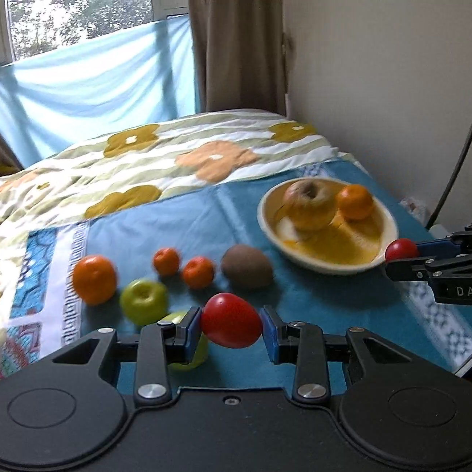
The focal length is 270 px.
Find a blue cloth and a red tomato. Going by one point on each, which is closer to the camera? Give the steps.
Blue cloth: pixel (48, 102), depth ≈ 112.9 cm
Red tomato: pixel (229, 321), depth ≈ 13.5 cm
Depths: 13.5 < 112.9
Closer: red tomato
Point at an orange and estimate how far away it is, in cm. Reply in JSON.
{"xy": [94, 277], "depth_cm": 28.5}
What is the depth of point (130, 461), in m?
0.038
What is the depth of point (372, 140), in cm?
96.4
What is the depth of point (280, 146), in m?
1.001
